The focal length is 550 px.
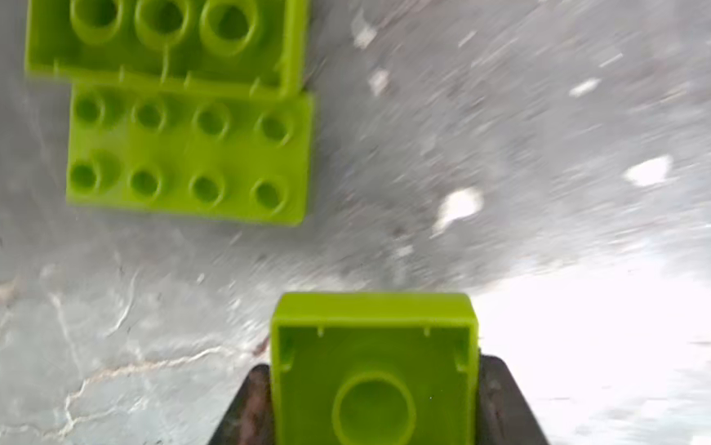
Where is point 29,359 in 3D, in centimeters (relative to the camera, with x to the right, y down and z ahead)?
(-9.3, 3.4, 17.4)

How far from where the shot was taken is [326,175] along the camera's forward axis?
153 millimetres

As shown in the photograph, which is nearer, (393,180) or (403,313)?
(403,313)

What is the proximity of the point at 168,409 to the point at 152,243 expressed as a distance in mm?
45

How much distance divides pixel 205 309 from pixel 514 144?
97 mm

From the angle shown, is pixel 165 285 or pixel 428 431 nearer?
pixel 428 431

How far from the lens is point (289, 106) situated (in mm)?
137

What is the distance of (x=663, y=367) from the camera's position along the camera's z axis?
158 mm

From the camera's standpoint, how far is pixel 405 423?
0.09 meters

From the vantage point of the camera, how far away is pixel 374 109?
0.484 ft

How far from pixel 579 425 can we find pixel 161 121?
0.448 ft

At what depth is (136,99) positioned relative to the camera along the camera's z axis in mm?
139

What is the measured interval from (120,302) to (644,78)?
157 mm

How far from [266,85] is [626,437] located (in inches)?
5.21

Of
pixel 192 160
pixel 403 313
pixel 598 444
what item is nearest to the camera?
pixel 403 313

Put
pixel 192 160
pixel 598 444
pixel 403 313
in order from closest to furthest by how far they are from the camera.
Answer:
pixel 403 313, pixel 192 160, pixel 598 444

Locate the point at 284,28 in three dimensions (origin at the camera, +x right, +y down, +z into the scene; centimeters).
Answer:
(-1.7, -4.3, 12.5)

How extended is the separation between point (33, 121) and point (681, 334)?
0.19m

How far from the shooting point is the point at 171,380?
6.76 inches

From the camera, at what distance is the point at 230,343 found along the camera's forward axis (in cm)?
16.7

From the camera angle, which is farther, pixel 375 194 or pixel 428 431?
pixel 375 194

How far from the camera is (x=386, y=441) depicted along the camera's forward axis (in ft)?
0.30

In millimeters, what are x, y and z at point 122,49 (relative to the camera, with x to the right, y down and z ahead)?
(-57, -40, 132)
